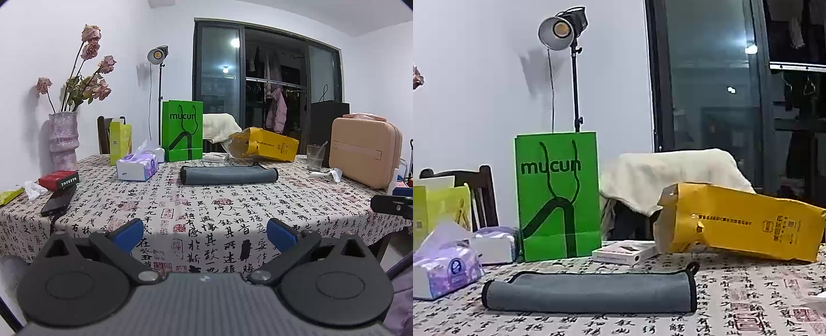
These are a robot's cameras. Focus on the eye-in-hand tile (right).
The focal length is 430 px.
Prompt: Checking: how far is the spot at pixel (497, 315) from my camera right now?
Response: The camera is 1.8 ft from the spot at pixel (497, 315).

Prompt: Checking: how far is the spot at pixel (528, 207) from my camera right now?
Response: The camera is 2.9 ft from the spot at pixel (528, 207).

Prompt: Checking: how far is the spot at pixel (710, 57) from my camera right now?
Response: The camera is 8.1 ft from the spot at pixel (710, 57).

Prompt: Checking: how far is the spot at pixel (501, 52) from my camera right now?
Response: The camera is 6.4 ft from the spot at pixel (501, 52).

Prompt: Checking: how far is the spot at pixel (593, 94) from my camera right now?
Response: The camera is 7.9 ft from the spot at pixel (593, 94).

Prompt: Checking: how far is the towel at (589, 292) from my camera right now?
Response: The camera is 1.8 ft from the towel at (589, 292).

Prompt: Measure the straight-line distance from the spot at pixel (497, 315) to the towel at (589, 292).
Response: About 0.4 ft, straight-line.

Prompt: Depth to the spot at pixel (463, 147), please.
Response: 5.2 ft.

